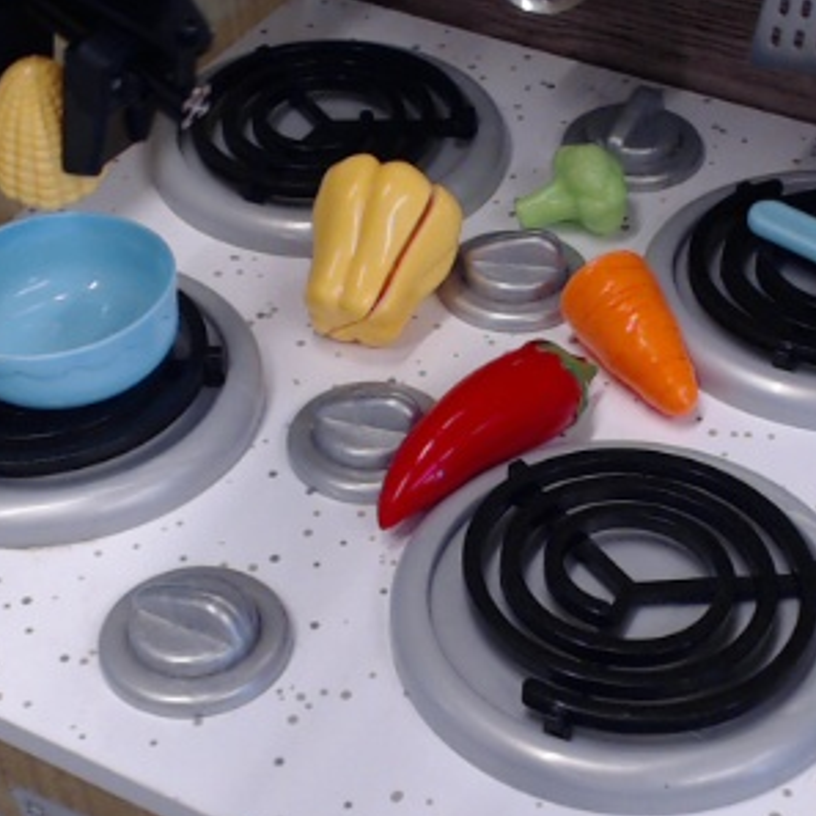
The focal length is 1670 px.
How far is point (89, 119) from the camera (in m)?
0.450
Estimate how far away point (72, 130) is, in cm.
46.0
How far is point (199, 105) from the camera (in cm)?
44.4
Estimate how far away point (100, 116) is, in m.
0.446
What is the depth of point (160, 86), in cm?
43.7
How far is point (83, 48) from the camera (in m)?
0.433
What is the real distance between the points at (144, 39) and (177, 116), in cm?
2.1
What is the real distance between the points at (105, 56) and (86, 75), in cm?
0.8
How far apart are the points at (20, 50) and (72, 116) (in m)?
0.045
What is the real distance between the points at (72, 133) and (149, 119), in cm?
2.4
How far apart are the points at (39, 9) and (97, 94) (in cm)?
3.2
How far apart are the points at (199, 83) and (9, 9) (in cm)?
7.0
